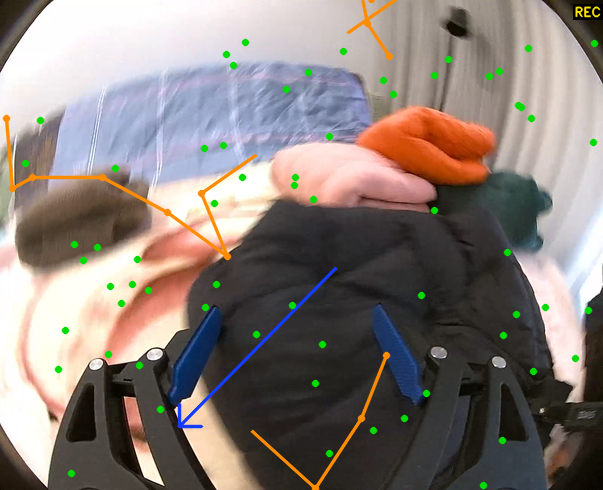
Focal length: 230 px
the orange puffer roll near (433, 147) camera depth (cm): 30.5
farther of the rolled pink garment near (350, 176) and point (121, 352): rolled pink garment near (350, 176)
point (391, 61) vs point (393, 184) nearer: point (393, 184)
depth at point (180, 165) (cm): 71.0
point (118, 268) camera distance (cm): 23.7
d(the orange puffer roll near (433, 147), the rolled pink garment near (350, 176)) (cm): 16.1
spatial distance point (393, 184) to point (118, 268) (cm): 40.0
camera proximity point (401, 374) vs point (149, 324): point (401, 374)
